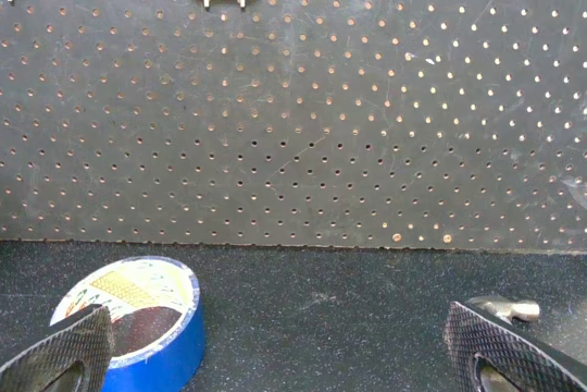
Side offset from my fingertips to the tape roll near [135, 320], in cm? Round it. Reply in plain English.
For the fingers to line up with the tape roll near [135, 320], the hand should shift 11 centimetres to the left.

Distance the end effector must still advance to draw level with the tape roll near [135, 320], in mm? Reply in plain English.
The gripper's remaining advance to be level with the tape roll near [135, 320] is 123 millimetres.

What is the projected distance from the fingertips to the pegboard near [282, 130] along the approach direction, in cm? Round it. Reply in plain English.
Looking down the gripper's axis, the fingertips are behind the pegboard near [282, 130] by 23 centimetres.

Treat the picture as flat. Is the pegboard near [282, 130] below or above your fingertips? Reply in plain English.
The pegboard near [282, 130] appears above the fingertips in the picture.

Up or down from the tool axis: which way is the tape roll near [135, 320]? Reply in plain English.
To aim directly at the tape roll near [135, 320], the end effector must shift, in its own frame, down.

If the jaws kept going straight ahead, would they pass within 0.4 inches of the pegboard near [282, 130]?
no

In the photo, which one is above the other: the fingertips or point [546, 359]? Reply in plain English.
In the photo, the fingertips are above point [546, 359].

